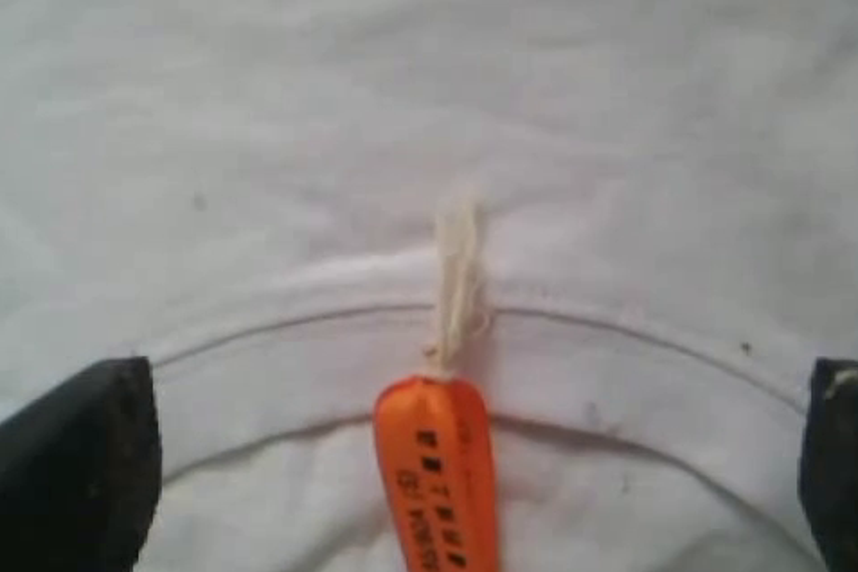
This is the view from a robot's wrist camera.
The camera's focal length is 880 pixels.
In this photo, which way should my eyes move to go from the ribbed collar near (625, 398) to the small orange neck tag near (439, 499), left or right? left
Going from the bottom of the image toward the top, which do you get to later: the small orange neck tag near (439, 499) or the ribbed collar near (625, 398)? the ribbed collar
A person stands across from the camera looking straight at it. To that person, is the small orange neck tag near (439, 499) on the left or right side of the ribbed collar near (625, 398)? right
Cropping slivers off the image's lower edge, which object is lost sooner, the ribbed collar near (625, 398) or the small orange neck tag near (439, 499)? the small orange neck tag
